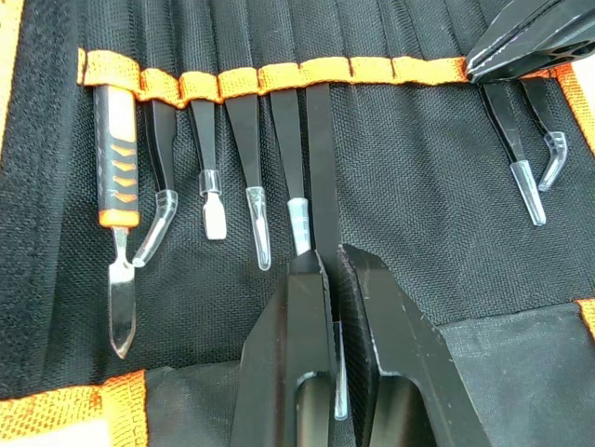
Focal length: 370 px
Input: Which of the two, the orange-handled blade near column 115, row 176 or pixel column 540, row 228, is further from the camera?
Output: Probably pixel column 540, row 228.
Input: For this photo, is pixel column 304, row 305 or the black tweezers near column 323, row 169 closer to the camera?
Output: Pixel column 304, row 305 is the nearer one.
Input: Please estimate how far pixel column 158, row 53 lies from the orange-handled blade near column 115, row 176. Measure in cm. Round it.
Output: Just about 5 centimetres.
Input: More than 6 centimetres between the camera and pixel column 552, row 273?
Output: Yes
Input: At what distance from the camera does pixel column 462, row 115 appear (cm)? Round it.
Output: Depth: 13 centimetres.
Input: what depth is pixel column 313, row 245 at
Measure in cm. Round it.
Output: Roughly 11 centimetres from the viewpoint.
